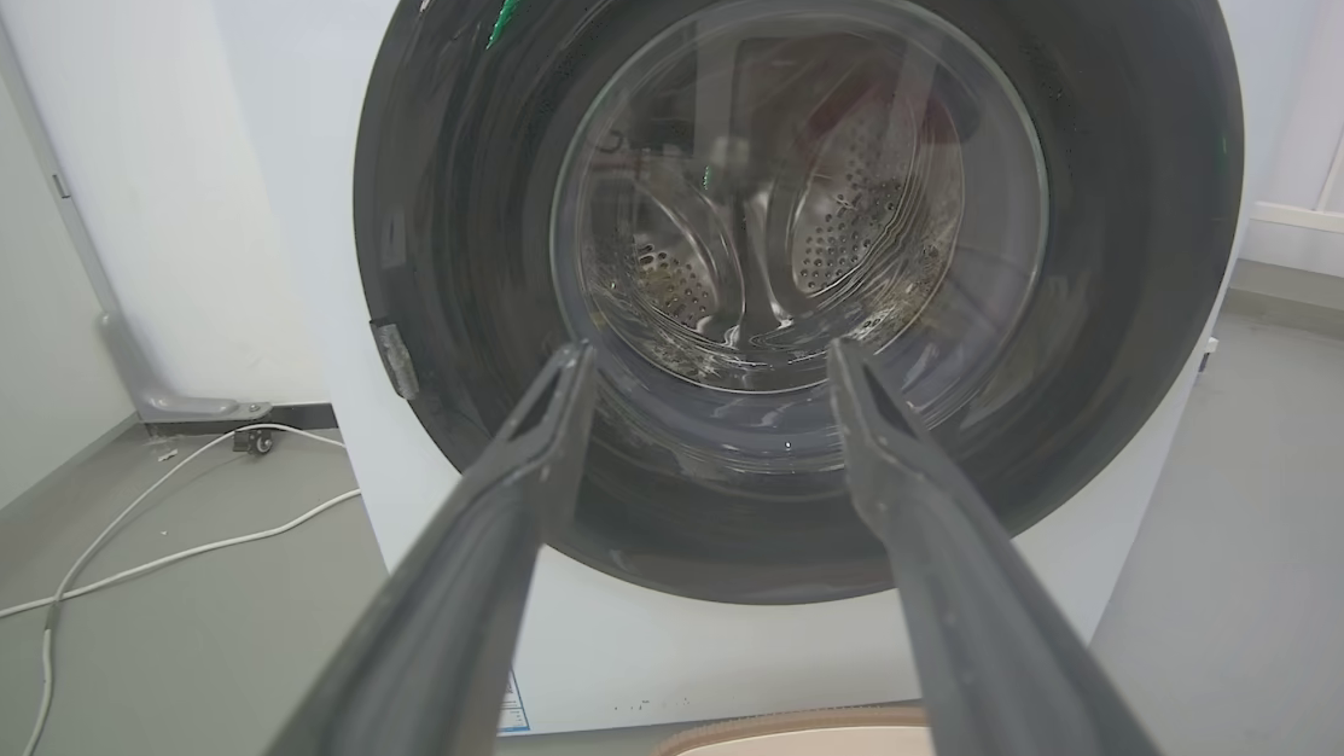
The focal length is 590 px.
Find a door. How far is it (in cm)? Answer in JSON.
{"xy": [463, 266], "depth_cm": 33.0}
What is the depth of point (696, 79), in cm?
33.6
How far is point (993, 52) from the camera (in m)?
0.31
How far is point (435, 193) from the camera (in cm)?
30.7
